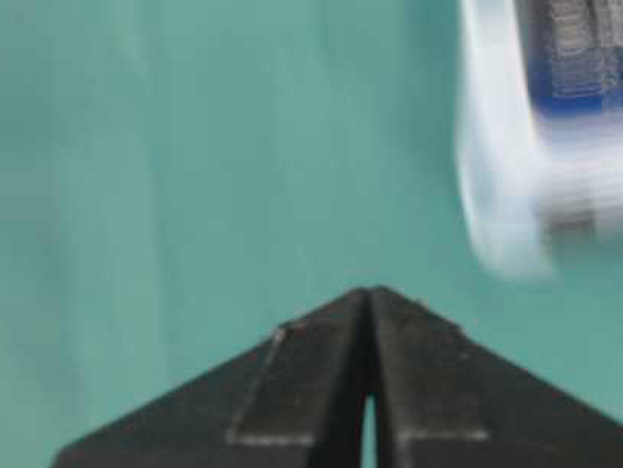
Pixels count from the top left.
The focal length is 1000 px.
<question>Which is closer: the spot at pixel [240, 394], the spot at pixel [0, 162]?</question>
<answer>the spot at pixel [240, 394]</answer>
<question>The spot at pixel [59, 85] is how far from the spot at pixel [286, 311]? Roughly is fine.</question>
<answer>0.15 m</answer>
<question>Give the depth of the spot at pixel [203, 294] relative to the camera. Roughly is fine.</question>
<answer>0.44 m</answer>
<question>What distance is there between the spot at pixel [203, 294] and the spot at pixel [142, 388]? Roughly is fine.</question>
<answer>0.05 m</answer>
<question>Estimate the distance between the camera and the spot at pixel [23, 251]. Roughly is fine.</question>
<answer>0.46 m</answer>
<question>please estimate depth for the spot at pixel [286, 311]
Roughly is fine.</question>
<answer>0.43 m</answer>
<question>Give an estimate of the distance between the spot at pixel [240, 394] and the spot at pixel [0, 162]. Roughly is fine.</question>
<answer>0.39 m</answer>
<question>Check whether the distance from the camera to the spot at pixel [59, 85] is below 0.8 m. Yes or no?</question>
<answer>yes</answer>
